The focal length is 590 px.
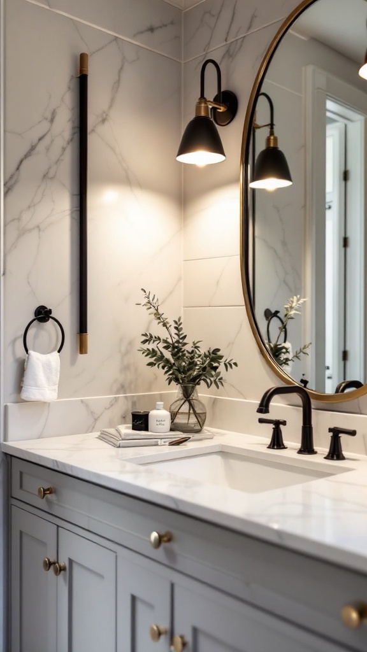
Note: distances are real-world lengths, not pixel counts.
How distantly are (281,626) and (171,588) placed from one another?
29 cm

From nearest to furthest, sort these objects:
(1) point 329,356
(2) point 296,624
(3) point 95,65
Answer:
(2) point 296,624 → (1) point 329,356 → (3) point 95,65

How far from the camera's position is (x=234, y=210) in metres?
2.08

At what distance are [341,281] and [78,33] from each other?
1214 mm

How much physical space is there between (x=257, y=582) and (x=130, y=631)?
0.45m

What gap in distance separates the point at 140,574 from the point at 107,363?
0.87m

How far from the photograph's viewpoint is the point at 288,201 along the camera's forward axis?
184 cm

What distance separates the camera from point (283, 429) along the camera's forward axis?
74.2 inches

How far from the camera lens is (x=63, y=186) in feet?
6.40

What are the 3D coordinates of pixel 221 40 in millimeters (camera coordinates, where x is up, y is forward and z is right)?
(1033, 2139, 137)

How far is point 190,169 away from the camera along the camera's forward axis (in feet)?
7.48

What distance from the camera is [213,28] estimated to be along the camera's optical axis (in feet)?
7.14

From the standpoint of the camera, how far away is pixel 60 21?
1941 mm

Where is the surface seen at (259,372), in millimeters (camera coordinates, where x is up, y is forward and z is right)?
(-157, 1984, 253)

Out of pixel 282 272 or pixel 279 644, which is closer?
pixel 279 644

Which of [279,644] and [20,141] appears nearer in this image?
[279,644]

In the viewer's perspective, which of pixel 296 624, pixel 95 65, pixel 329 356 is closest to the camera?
pixel 296 624

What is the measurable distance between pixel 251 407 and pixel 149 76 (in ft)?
4.18

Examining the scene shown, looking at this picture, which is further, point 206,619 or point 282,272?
point 282,272

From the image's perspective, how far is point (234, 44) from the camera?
208cm

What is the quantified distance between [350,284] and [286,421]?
49 centimetres

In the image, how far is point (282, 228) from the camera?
1.86 metres

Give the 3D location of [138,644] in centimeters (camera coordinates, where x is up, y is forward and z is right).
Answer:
(-72, 133, -10)
